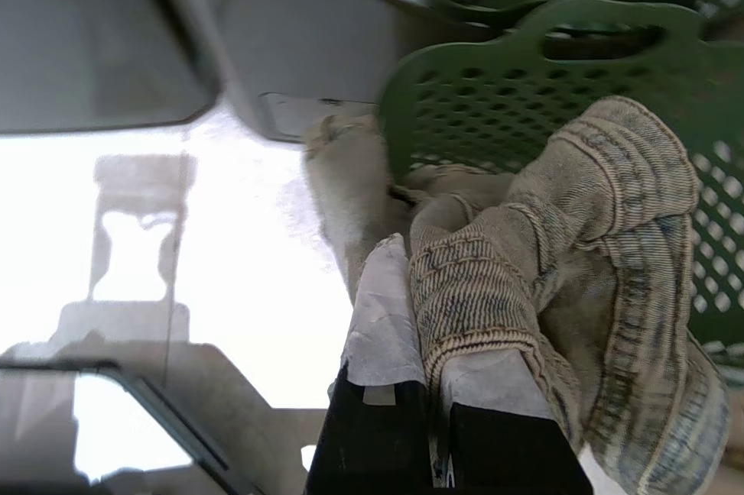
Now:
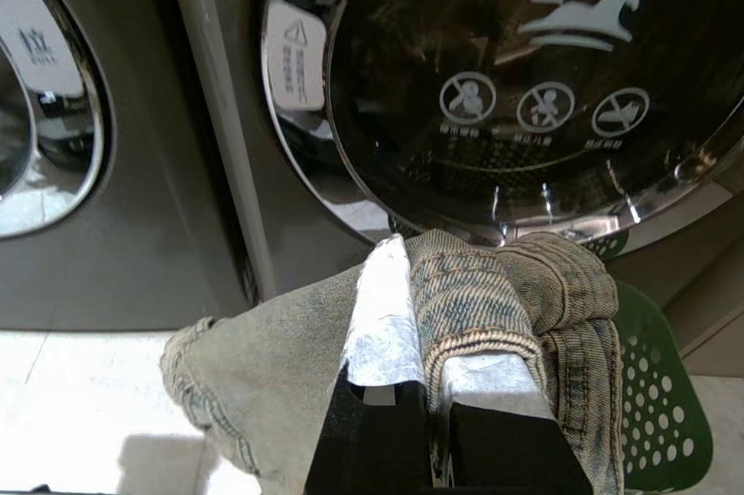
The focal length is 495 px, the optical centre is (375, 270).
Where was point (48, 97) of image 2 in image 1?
out of view
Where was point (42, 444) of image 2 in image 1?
out of view
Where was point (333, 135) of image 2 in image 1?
out of view
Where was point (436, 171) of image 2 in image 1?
out of view
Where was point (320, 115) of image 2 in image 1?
out of view
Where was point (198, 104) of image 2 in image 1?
out of view
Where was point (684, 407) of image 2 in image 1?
out of view
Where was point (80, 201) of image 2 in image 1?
out of view
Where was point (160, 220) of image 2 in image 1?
out of view
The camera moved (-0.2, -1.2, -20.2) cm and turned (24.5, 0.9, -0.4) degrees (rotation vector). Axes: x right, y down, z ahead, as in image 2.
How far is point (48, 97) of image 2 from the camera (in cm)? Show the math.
Match in image 1: out of view, so can't triangulate
Depth by eye ≈ 47.6 cm
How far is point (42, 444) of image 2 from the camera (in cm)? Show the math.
Match in image 1: out of view, so can't triangulate
Depth by eye ≈ 78.7 cm
